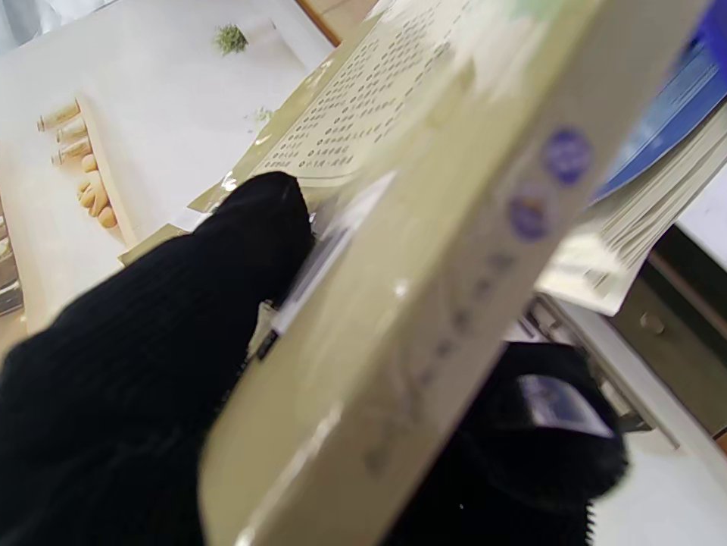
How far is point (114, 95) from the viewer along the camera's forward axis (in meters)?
0.803

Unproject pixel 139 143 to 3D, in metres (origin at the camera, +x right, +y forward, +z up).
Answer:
(-0.416, 0.738, 0.240)

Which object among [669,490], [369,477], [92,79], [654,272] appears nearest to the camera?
[369,477]

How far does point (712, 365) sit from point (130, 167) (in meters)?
0.888

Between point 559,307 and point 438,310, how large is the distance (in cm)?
51.9

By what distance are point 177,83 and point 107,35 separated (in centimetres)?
25.9

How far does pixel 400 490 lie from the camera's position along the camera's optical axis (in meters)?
0.059

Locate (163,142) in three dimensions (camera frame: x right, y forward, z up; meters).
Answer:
(-0.367, 0.734, 0.240)

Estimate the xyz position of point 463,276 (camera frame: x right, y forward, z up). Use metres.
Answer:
(0.015, 0.063, -0.001)

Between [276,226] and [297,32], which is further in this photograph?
[297,32]

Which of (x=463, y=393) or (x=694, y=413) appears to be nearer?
(x=463, y=393)

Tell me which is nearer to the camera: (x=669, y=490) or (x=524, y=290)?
(x=524, y=290)

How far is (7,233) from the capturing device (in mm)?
670

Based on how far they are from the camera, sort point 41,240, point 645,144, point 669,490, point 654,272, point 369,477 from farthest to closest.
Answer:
point 41,240 → point 654,272 → point 669,490 → point 645,144 → point 369,477

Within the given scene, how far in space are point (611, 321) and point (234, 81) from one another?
746 mm

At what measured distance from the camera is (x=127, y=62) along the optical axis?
0.842 m

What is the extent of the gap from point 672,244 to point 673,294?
7.1cm

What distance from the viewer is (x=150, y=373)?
5.9cm

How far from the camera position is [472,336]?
0.062 meters

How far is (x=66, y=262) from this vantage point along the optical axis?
63.3 cm

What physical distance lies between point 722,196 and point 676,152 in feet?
0.722

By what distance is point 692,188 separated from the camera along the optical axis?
0.183 m

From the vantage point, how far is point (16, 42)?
5.897 ft
